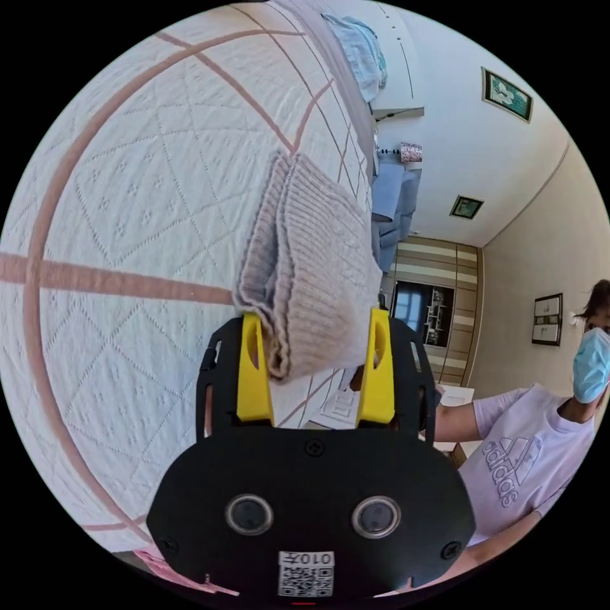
pixel 404,441 vs pixel 159,319, which is further away
Answer:
pixel 159,319
For this image, is pixel 437,282 less than 600 centimetres away from the camera? Yes or no?
Answer:
yes
Which is nearer in depth, pixel 182,281 or pixel 279,206?
Answer:
pixel 182,281
Which of these two is further from the camera: pixel 180,300, pixel 420,232?
Answer:
pixel 420,232
Distance, pixel 279,206 to pixel 404,441, in cm?
Answer:
approx. 17.5 centimetres
